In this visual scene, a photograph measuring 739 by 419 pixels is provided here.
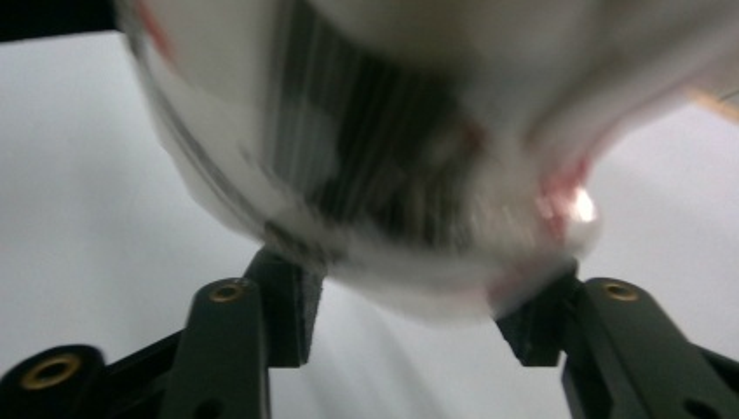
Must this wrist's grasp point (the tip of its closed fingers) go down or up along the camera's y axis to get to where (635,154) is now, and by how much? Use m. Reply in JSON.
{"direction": "up", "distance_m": 0.041}

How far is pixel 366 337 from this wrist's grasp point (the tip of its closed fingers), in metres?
0.05

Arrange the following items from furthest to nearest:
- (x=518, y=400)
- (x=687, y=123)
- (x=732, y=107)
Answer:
1. (x=732, y=107)
2. (x=687, y=123)
3. (x=518, y=400)

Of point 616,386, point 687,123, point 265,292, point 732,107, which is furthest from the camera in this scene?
point 732,107

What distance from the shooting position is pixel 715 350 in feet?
0.48

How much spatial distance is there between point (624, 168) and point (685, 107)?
0.12 m

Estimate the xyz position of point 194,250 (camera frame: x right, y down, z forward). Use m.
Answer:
(-0.077, 0.018, 0.166)

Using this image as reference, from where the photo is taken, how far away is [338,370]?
13.3 centimetres

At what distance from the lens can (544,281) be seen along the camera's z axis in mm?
73

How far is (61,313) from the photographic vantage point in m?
0.14

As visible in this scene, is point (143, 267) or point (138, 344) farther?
point (143, 267)

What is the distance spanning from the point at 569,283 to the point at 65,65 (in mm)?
335

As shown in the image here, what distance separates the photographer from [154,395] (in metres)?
0.06

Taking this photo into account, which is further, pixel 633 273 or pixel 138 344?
pixel 633 273

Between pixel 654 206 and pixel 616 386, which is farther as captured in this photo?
pixel 654 206

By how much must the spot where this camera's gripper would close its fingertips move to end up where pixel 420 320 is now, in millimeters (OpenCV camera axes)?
(12, 37, 37)

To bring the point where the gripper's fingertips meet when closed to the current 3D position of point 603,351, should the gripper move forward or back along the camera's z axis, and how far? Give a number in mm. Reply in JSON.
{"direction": "back", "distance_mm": 56}

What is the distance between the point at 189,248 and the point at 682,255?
23.0 centimetres

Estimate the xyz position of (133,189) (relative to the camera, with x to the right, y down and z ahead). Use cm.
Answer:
(-11.8, -1.0, 18.9)

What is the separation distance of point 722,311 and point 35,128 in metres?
0.36

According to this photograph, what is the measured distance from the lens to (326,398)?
12.7 cm

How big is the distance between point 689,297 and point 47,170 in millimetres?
313

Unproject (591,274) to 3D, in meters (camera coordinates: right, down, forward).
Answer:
(0.100, 0.030, 0.169)

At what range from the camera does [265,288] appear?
0.07 meters

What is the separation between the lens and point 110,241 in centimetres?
16.7

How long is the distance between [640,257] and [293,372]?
0.541ft

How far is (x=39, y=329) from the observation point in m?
0.14
